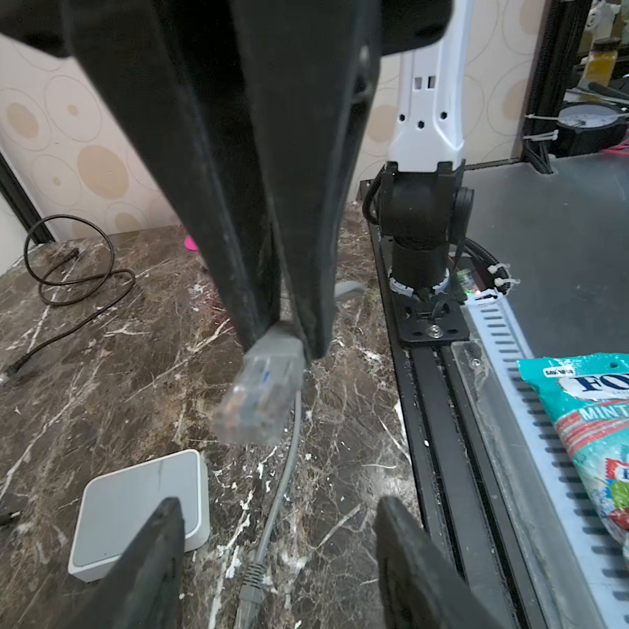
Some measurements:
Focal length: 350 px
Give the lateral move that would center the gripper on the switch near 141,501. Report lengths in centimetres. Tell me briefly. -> Should be 11.0 centimetres to the left.
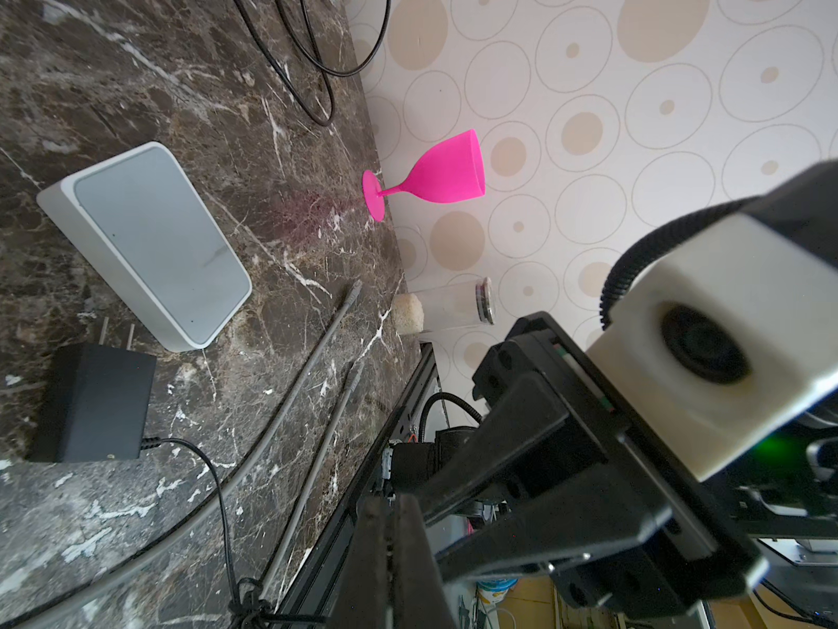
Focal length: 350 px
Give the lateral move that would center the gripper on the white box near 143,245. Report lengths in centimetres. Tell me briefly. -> Should be 12.9 centimetres to the left.
